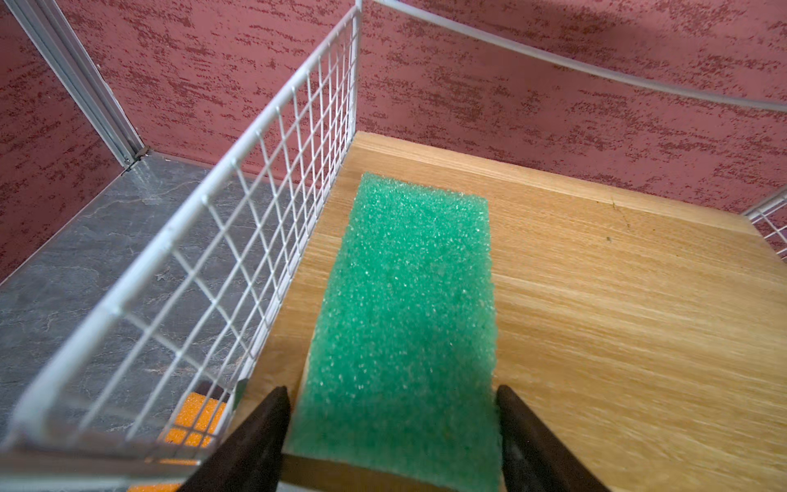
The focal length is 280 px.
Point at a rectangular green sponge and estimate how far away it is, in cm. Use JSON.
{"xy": [394, 411], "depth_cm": 8.2}
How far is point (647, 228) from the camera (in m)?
0.18
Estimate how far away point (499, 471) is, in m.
0.08
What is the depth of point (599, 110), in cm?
34.9
